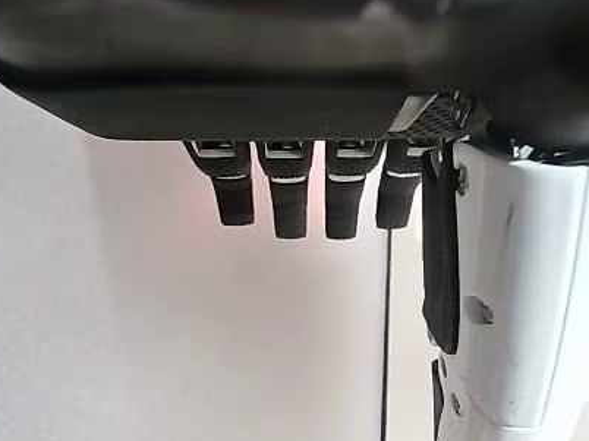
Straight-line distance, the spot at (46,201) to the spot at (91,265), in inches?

3.1

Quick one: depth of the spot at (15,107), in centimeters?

49.5

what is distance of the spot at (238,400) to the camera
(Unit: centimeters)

66.3

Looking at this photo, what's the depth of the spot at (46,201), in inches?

19.6

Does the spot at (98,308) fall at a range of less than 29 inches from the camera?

yep

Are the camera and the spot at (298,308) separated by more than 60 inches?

nope

